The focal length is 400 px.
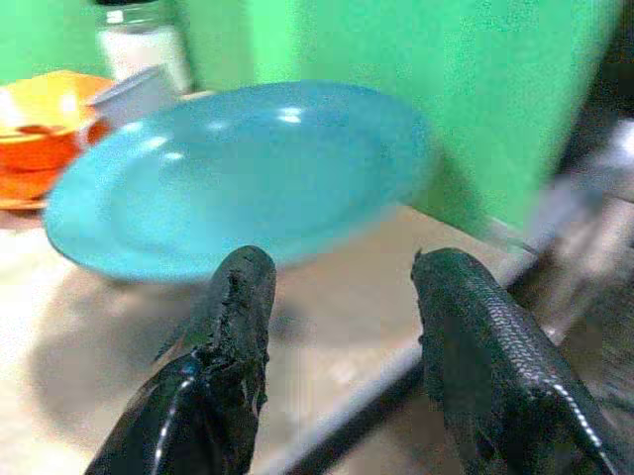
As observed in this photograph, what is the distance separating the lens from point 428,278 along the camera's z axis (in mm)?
86

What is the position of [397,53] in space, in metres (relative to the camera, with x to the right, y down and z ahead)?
(0.053, -0.118, 0.264)

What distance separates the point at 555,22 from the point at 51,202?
0.28m

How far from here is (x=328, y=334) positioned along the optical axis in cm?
24.3

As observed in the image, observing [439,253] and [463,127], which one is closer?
[439,253]

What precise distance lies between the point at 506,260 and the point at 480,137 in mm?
92

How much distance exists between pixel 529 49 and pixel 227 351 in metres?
0.22

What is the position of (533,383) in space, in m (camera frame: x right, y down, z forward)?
(0.030, 0.021, 0.056)

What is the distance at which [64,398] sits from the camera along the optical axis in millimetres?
218

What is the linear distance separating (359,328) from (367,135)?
0.12 meters

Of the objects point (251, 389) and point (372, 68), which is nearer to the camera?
point (251, 389)

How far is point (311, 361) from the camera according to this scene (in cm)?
23.1

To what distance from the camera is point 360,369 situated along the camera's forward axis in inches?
8.87

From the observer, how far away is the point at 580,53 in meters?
0.20

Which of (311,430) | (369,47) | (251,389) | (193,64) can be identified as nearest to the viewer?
(251,389)

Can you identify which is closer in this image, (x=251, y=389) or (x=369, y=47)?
(x=251, y=389)

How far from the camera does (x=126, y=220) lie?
0.768 feet

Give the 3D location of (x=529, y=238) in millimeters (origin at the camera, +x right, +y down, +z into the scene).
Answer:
(150, 5, 284)

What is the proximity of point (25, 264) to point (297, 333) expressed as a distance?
0.742 ft

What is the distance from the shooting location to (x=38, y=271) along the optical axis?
0.990ft

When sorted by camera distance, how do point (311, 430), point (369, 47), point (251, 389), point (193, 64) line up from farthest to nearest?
point (193, 64)
point (369, 47)
point (311, 430)
point (251, 389)

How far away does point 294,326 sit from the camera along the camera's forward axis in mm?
247

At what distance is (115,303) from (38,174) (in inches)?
7.38
